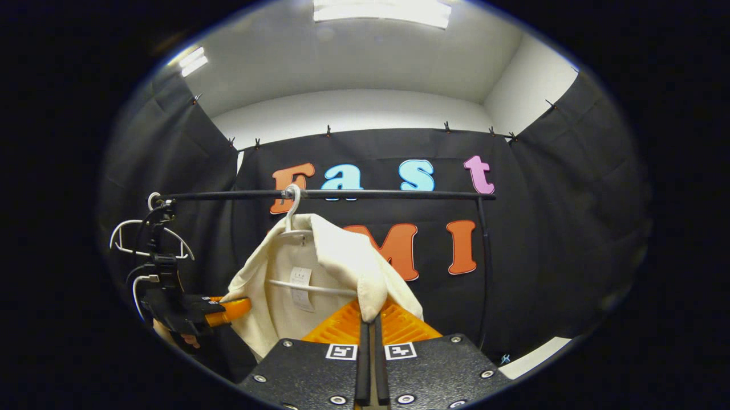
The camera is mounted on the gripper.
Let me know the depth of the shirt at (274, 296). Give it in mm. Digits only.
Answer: 190
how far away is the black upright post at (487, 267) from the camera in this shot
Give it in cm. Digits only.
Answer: 33.6
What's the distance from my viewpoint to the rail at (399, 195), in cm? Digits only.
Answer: 36.1
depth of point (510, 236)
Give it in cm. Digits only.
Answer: 83.7
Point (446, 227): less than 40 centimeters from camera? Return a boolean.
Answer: False
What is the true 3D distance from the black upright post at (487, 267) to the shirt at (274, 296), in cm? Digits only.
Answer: 43.0
